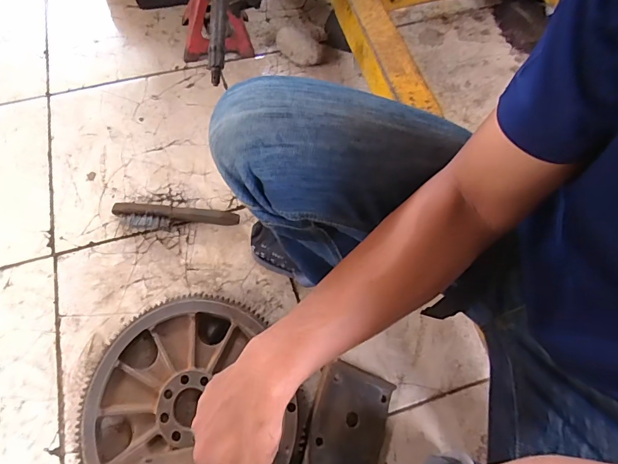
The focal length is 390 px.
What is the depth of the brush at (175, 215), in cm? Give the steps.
Edge pixels: (111, 208), (239, 220)
True size across the line of sight ≈ 24.5 cm
Size in pixels = √((239 − 111)² + (220 − 208)²) = 129 px
Depth = focal length × true size / size in pixels = 390 × 24.5 / 129 = 74.1 cm
